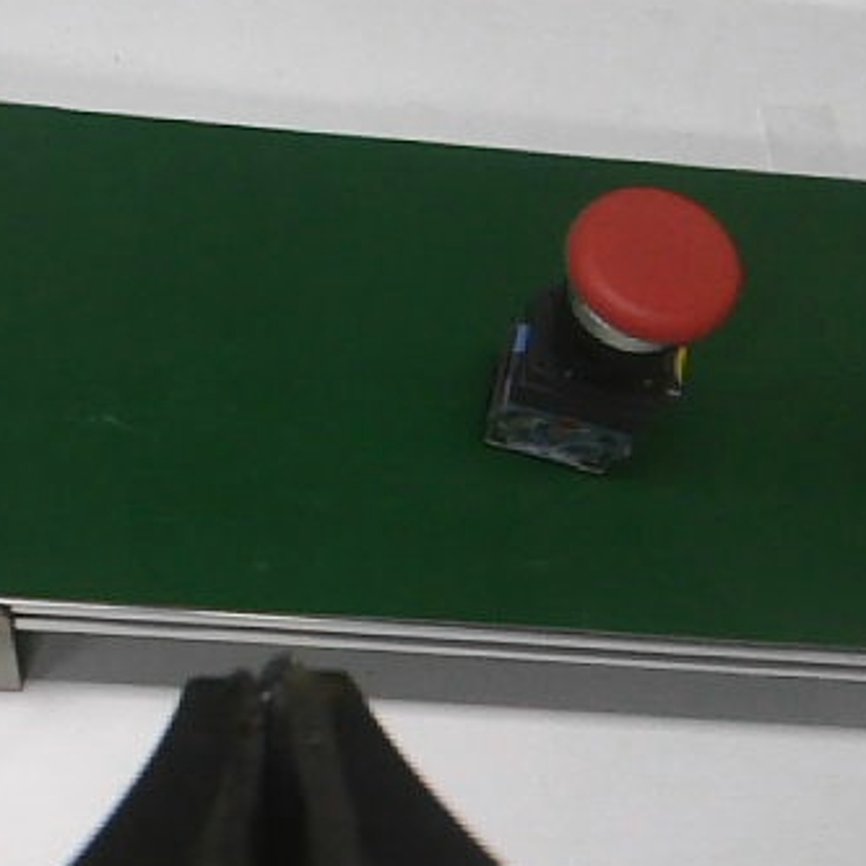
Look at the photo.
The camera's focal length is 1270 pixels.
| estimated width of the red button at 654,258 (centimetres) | 3.8 |
